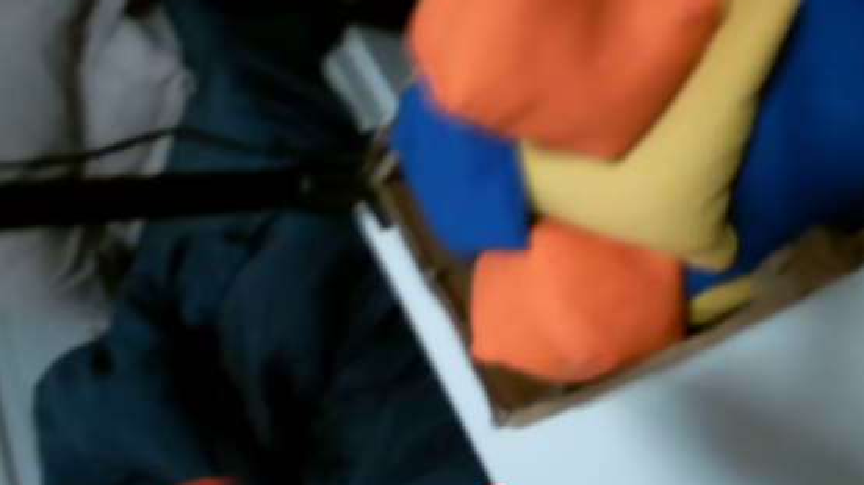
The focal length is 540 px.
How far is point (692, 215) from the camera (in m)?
0.164
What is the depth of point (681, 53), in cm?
13.5
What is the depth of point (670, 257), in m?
0.189
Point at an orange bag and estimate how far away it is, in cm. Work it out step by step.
Location: (568, 310)
Endpoints: (557, 381), (598, 237)
Span in pixels = √((598 − 557)² + (381 − 237)²) = 150 px
Real span ≈ 5.5 cm
Depth = focal length × real span / span in pixels = 540 × 5.5 / 150 = 19.8 cm
